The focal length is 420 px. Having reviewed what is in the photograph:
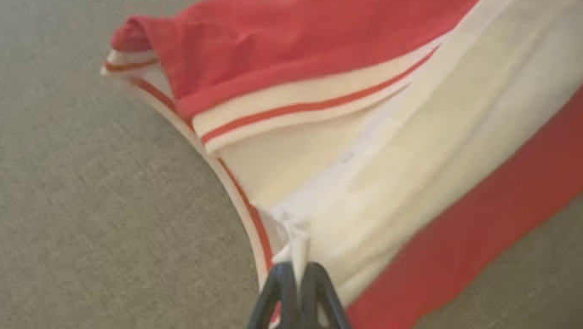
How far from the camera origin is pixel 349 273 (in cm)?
10.3

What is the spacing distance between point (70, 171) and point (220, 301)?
0.089m

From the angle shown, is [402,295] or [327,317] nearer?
[327,317]

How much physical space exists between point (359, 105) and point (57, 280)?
0.141 m

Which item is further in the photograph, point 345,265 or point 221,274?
point 221,274

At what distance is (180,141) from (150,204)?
0.031 metres

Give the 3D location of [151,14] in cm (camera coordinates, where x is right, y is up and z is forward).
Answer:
(-6.7, 7.2, 21.6)

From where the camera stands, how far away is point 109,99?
0.198 meters

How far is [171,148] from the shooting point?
0.186m

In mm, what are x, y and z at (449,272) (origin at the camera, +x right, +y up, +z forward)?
(65, -44, 164)

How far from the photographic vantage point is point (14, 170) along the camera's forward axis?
190 millimetres

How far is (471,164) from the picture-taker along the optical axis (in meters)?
0.116

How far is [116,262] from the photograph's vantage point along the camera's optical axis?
0.169 meters

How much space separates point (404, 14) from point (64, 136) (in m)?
0.156

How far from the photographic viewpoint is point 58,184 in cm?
18.4

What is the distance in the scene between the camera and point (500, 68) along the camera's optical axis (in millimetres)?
119

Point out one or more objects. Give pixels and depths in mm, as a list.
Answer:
- jersey (306,33): 170 mm

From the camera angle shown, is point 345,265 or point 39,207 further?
point 39,207
